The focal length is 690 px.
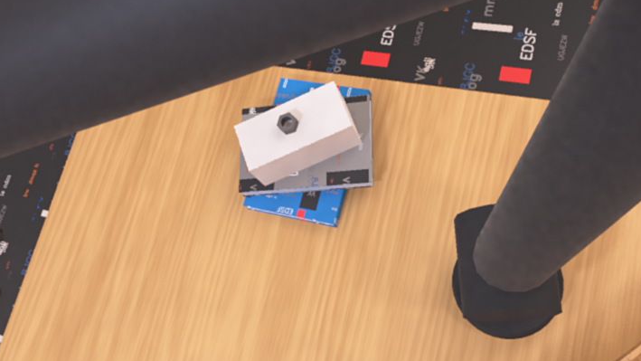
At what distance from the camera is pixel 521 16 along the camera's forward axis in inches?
70.28

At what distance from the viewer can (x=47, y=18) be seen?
0.245 m

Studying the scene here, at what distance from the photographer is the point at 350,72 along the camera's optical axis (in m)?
1.861

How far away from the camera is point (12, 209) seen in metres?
2.007

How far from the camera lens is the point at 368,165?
0.998 meters

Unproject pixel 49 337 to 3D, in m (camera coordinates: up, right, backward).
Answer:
(-0.249, -0.432, -1.089)

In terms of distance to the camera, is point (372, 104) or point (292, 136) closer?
point (292, 136)

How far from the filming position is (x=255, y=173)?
0.978m

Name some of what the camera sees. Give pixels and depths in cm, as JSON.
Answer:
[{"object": "box", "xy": [302, 146], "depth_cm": 95.5}, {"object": "nut", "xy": [285, 118], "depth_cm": 96.7}]

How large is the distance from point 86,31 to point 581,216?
0.344 meters

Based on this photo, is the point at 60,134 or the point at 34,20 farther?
the point at 60,134

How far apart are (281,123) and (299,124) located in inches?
1.00

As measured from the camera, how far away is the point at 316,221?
3.366 feet

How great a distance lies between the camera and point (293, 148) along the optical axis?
95.8cm

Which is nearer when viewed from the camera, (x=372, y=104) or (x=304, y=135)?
(x=304, y=135)

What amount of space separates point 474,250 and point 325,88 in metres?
0.334

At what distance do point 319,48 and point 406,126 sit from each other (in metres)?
0.815

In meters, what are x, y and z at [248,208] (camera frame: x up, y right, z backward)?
(-0.044, -0.112, -1.069)
